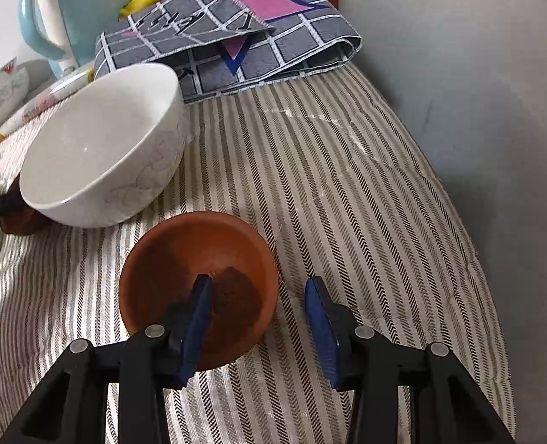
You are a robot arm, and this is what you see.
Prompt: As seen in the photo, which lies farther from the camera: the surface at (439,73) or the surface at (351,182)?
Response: surface at (439,73)

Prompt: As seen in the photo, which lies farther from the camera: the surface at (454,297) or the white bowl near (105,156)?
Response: white bowl near (105,156)

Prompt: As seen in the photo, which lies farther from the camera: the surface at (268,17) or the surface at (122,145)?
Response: surface at (268,17)

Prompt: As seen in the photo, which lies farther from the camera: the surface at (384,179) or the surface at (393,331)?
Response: surface at (384,179)

